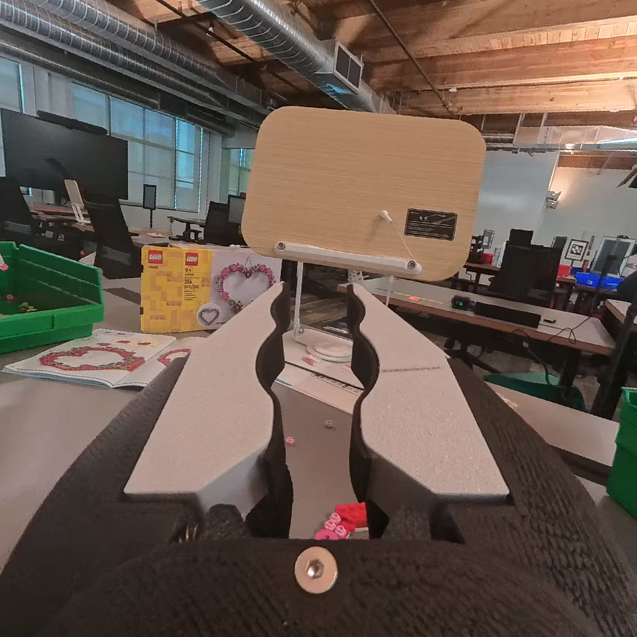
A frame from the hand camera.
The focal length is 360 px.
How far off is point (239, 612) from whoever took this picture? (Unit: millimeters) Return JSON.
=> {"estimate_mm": 46}
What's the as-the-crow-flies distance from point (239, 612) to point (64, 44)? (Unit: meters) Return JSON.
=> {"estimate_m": 6.568}
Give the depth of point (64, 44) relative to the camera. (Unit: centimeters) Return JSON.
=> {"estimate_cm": 459.8}
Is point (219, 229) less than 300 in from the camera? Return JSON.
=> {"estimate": true}
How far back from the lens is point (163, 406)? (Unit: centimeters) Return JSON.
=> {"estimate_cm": 8.1}
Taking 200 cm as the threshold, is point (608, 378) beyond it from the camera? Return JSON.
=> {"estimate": false}
